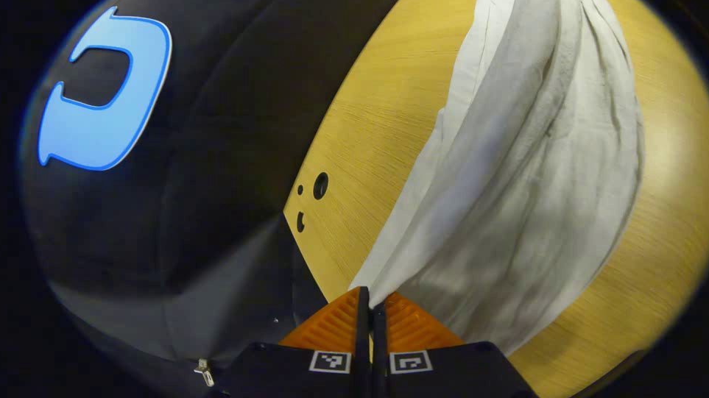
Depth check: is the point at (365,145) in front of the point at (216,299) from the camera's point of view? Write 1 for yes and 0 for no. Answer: 1
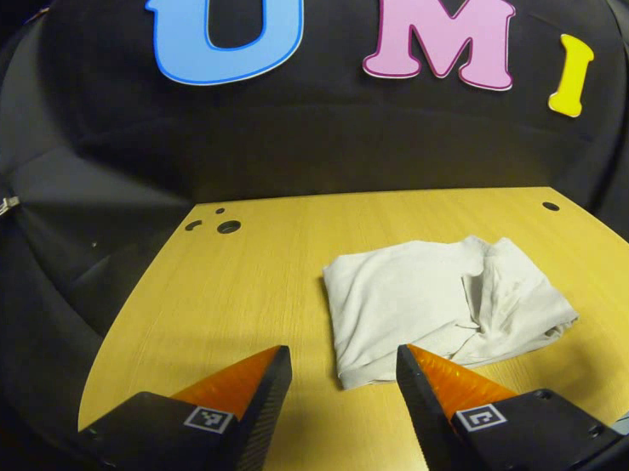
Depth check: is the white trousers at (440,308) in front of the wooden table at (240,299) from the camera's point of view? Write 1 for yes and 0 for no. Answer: 1
